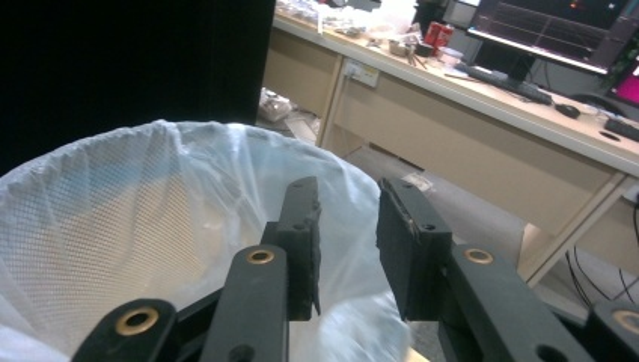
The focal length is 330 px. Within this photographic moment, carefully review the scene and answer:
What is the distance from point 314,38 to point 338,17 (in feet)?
0.529

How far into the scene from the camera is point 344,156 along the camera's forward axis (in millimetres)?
2085

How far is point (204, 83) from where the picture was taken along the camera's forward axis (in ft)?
3.826

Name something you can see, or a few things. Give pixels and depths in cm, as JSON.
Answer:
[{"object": "liner", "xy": [136, 210], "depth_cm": 27.1}]

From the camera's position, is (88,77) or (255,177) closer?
(255,177)

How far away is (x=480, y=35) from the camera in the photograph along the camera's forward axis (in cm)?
152.6

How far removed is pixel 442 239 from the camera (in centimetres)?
7.3

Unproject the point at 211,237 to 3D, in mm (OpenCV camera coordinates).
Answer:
(-103, 55, 316)

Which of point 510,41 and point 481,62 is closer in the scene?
point 510,41

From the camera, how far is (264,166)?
28.9cm

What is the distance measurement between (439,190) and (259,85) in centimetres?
130.4

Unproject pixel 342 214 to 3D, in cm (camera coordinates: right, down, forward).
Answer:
(1.8, 2.6, 25.3)

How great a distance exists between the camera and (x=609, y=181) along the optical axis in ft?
3.790

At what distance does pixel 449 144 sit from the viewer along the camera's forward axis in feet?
4.674

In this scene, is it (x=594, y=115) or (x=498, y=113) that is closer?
(x=498, y=113)

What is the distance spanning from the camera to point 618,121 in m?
1.323

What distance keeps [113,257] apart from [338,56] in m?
1.470

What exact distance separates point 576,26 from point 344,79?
0.975m
